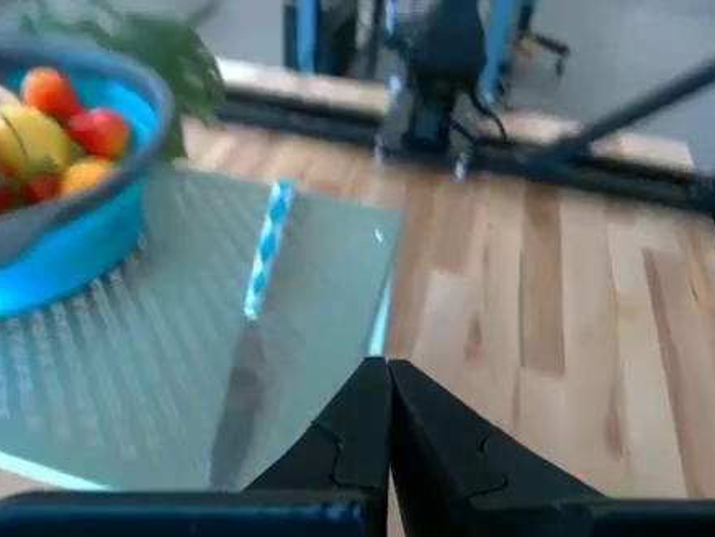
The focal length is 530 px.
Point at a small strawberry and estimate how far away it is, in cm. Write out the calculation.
Pixel: (97, 128)
Edges: (83, 148), (119, 113)
Size in pixels = sqrt((119 - 83)^2 + (148 - 113)^2) = 50 px
Real size: about 3.0 cm
Distance = focal length * real size / size in pixels = 530 * 3.0 / 50 = 31.8 cm
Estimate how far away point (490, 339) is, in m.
0.483
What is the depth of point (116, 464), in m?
0.224
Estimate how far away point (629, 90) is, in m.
2.775
